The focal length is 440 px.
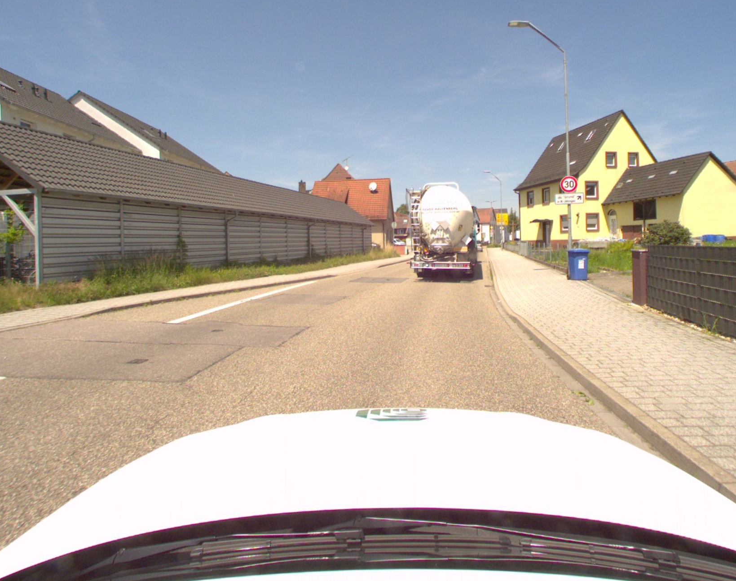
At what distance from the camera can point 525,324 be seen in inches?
306

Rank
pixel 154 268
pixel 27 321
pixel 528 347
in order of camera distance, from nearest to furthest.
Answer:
pixel 528 347, pixel 27 321, pixel 154 268

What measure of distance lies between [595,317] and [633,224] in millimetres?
32655

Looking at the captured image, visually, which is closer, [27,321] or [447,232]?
[27,321]

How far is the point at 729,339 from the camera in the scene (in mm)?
5758

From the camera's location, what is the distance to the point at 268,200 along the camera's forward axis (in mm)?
23428

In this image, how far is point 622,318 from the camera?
25.1 feet

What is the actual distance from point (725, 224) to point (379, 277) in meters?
28.1

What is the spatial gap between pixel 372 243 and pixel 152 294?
27.7 metres

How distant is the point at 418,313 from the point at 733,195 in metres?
33.6

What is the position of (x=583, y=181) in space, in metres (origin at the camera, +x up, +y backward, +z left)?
(9.38, -36.69, -18.98)

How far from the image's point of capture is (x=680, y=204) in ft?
98.8

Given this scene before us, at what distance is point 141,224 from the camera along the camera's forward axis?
14.0 m

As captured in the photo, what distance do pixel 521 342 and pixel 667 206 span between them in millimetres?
32330

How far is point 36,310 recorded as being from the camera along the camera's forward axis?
9.91 meters

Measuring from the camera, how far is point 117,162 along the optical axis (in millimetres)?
15321

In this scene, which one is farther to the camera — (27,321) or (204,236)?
(204,236)

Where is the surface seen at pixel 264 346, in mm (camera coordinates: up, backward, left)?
(-820, -6819, 1563)

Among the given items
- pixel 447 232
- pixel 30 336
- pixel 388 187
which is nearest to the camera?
pixel 30 336

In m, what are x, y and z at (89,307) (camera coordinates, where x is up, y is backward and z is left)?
(-0.34, -10.37, 6.37)

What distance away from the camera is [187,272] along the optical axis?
14.8 metres

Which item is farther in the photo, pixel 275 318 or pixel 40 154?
pixel 40 154

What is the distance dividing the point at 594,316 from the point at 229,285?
37.4 feet
